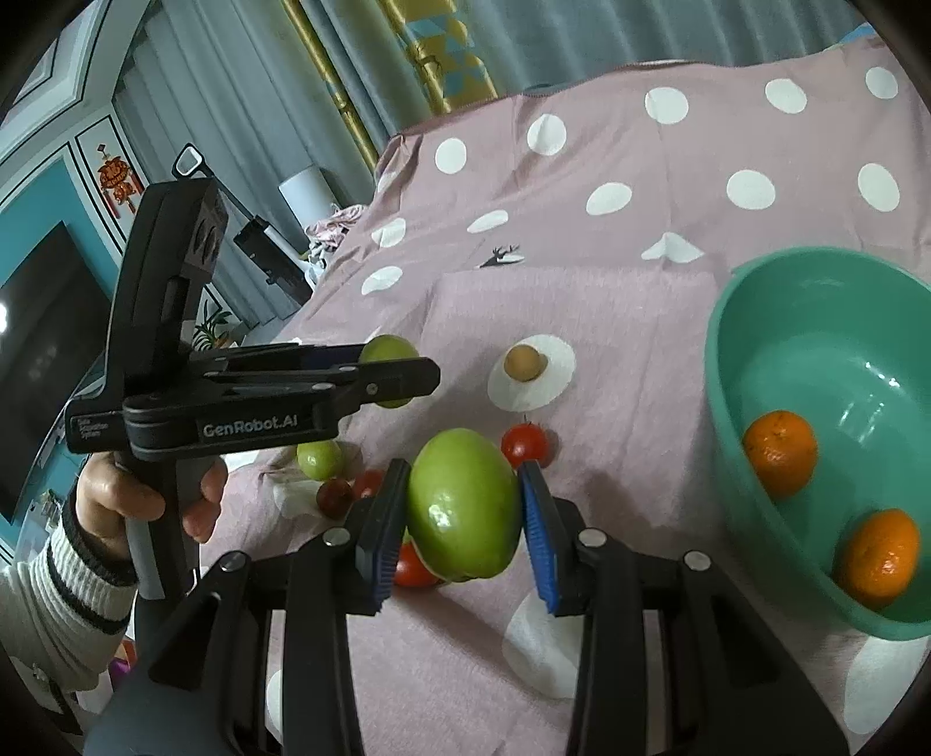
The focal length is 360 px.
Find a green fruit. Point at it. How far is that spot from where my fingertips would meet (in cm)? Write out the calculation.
Where the fingertips would meet: at (470, 478), depth ≈ 12.9 cm
Green fruit: at (464, 497), depth ≈ 9.5 cm
Forward = object depth - fingertip depth = 9.5 - 12.9 = -3.4 cm
Right of the fingertips ≈ -0.2 cm
Down from the fingertips ≈ -0.4 cm
Straight-line distance = √(forward² + right² + down²) = √((-3.4)² + (-0.2)² + (-0.4)²) = 3.4 cm
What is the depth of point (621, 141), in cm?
39.6
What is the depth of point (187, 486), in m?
0.117
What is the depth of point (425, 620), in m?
0.132
